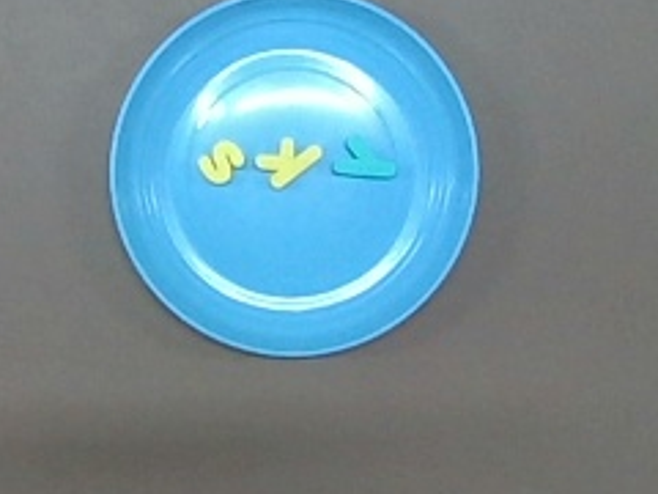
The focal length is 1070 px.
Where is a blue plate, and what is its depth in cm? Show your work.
Pixel: (294, 286)
Endpoints: (122, 115), (468, 231)
Apparent span = √((468 - 122)² + (231 - 115)²) = 365 px
True span ≈ 19.7 cm
Distance = focal length × true span / apparent span = 1070 × 19.7 / 365 = 57.8 cm
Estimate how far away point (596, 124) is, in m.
0.591
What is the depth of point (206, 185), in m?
0.588
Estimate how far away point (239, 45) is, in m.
0.579
